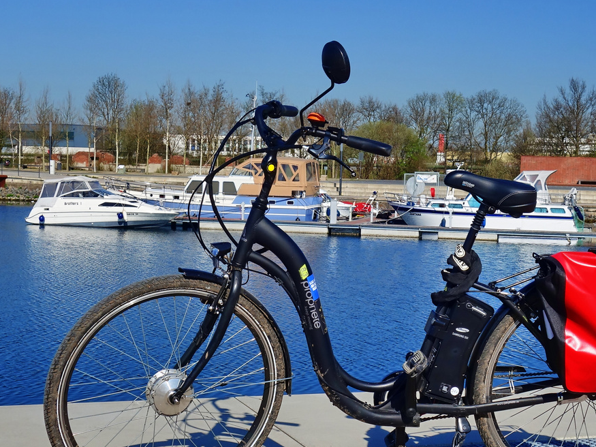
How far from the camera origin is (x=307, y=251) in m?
22.5

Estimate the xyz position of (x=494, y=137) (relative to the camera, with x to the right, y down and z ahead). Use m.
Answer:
(18.61, -8.16, 76.30)

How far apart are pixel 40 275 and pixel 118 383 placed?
31.3 ft

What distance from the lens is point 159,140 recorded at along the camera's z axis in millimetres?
69381

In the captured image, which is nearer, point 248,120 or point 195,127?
point 248,120

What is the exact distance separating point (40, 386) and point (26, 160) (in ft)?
247

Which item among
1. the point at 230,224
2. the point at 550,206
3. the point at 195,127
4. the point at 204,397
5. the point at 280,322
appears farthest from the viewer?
the point at 195,127

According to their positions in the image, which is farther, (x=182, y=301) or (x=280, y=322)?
(x=280, y=322)

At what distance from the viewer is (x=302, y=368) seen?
8.21 metres

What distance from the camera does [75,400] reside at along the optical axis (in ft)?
22.8

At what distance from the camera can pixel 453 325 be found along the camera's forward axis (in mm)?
3250

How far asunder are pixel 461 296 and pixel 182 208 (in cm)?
2798

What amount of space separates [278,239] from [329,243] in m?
21.8

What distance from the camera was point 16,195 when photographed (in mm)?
47132

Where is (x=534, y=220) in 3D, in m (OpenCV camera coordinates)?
(8.65, -0.12, 29.38)

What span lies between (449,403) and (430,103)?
77.0 m

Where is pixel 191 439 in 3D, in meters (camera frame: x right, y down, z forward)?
(-0.51, 1.04, 3.96)

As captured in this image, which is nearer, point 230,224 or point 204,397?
point 204,397

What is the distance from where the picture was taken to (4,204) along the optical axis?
44851 millimetres

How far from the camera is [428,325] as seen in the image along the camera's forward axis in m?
3.44

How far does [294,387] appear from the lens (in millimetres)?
7506

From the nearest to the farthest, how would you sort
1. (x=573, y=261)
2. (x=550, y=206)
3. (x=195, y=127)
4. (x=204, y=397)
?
1. (x=573, y=261)
2. (x=204, y=397)
3. (x=550, y=206)
4. (x=195, y=127)

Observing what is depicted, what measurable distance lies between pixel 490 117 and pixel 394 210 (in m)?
44.0
